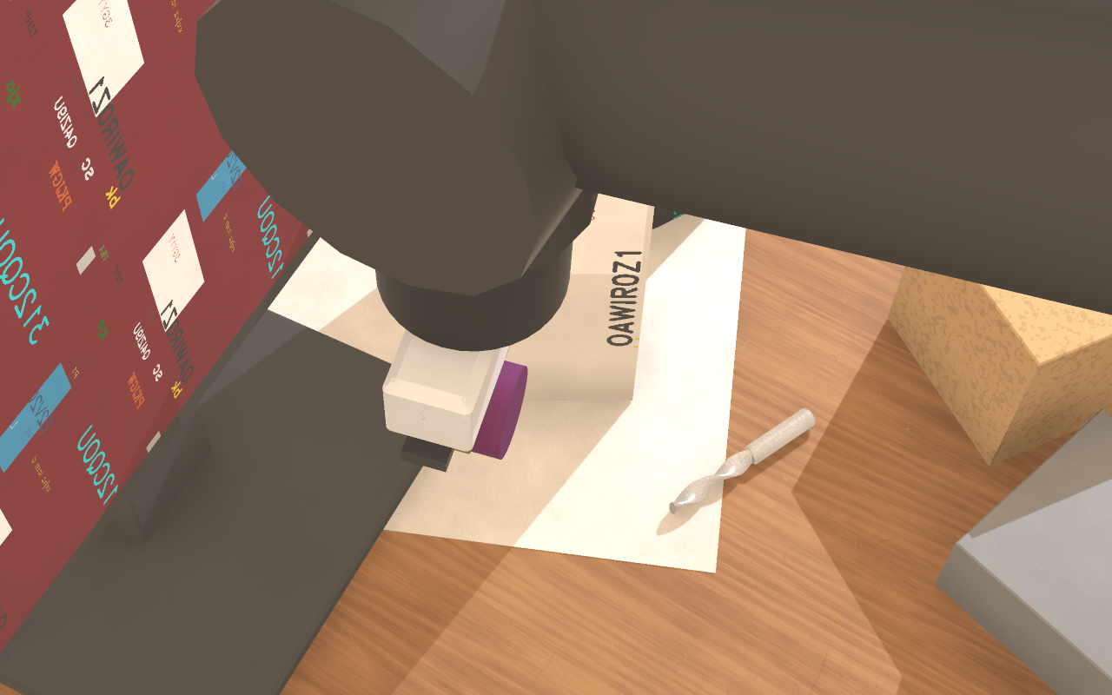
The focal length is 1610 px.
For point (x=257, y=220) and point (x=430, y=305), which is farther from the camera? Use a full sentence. Comparing how far point (x=257, y=220) and point (x=430, y=305) are from the camera, the farther is point (x=257, y=220).
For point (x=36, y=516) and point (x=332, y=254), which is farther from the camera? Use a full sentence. Comparing how far point (x=36, y=516) and point (x=332, y=254) are from the camera, the farther is point (x=332, y=254).
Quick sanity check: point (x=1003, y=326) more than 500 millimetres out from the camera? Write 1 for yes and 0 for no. 1
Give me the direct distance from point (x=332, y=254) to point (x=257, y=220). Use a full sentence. The segment joining point (x=332, y=254) and point (x=257, y=220) has a length of 153 millimetres.
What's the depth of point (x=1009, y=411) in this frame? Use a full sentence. The image puts point (x=1009, y=411) at a depth of 740 millimetres.
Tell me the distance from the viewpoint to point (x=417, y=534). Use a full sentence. From the lens, point (x=417, y=534) is about 751 millimetres away.
